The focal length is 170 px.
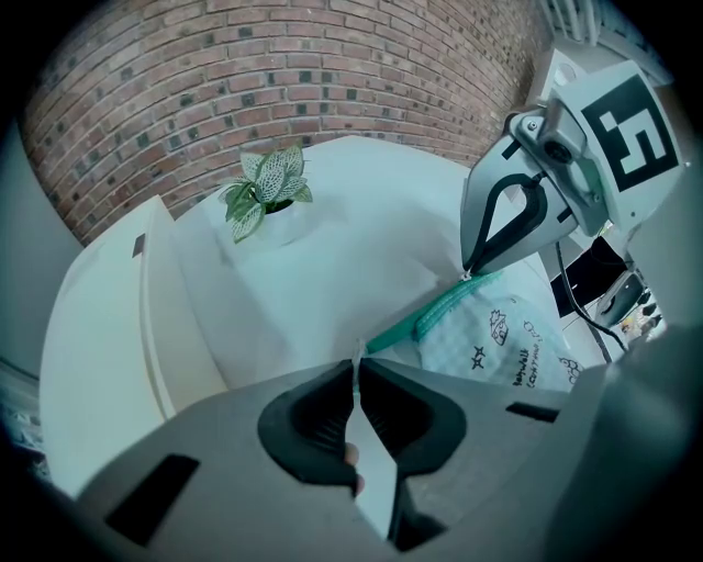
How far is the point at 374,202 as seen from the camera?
0.228 meters

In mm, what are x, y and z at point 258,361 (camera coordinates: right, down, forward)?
(-67, 59, 103)

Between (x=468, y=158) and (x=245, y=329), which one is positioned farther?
(x=468, y=158)

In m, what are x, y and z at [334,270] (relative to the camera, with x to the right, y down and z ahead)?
(-0.017, -0.008, 0.154)

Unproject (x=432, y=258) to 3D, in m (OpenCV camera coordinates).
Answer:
(0.087, -0.023, 0.171)

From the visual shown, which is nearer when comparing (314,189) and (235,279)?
(235,279)

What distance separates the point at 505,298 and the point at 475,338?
59mm

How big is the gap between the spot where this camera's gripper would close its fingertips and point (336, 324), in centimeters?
3.1

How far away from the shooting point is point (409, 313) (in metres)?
0.133

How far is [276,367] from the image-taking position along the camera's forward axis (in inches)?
4.03

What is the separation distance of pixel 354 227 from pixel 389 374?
0.159m

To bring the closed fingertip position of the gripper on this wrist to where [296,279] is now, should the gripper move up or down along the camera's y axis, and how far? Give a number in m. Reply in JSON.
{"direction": "up", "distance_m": 0.053}

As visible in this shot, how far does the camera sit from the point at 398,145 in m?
0.509

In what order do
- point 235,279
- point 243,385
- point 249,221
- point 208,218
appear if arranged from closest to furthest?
point 243,385 → point 249,221 → point 235,279 → point 208,218

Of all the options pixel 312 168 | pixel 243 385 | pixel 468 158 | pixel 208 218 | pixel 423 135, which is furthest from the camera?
pixel 468 158

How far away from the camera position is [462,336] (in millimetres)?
104

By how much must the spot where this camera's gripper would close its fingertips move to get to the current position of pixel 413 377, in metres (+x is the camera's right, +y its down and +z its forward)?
(0.022, -0.005, -0.038)

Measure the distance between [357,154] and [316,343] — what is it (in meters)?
0.462

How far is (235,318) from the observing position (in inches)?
4.69

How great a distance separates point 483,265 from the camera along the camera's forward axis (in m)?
0.126

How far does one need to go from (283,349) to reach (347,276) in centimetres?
8.1

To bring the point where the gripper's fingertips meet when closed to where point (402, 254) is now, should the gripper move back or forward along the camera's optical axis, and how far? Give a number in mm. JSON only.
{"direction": "forward", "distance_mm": 61}

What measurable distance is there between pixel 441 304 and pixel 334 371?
0.289 feet

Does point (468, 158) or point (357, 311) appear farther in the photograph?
point (468, 158)

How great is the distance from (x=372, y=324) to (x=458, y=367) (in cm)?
7.0

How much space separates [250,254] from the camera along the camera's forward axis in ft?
0.525

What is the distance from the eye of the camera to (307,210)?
0.687 ft
